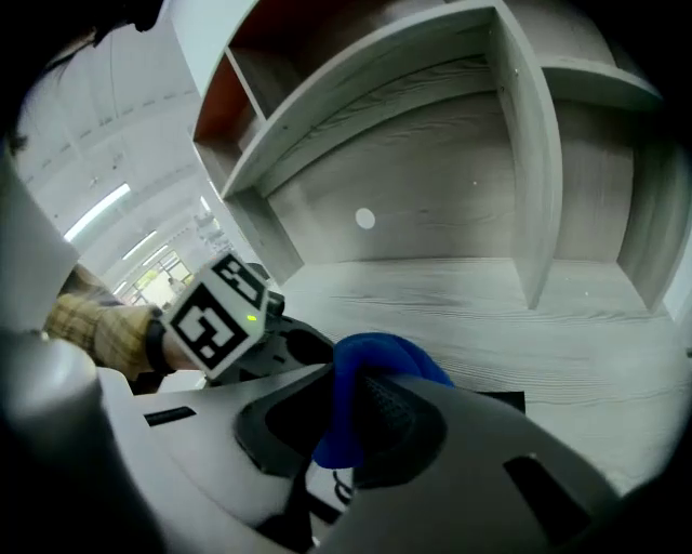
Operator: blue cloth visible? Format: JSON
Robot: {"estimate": true}
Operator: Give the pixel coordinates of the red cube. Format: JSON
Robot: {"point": null}
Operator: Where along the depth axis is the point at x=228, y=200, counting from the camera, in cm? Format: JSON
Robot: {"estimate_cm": 39}
